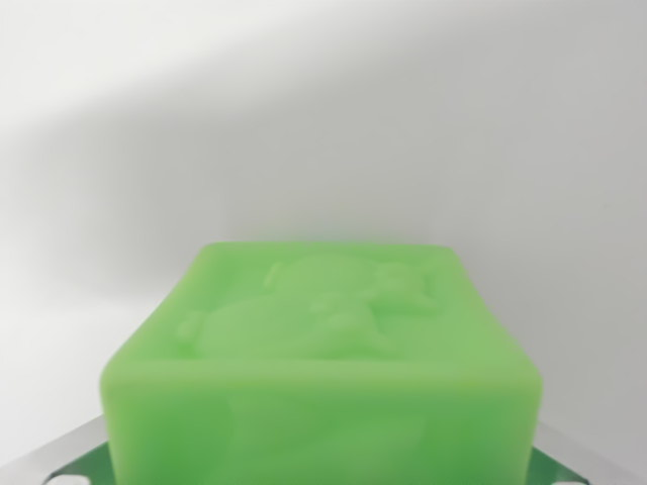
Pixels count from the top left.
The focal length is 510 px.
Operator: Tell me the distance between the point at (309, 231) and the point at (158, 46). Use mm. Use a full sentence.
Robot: The vector from the point at (309, 231) to the point at (158, 46) has a length of 52 mm.
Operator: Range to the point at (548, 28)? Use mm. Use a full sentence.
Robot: In camera coordinates, the point at (548, 28) has a depth of 108 mm.
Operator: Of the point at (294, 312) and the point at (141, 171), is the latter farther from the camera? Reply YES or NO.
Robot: YES
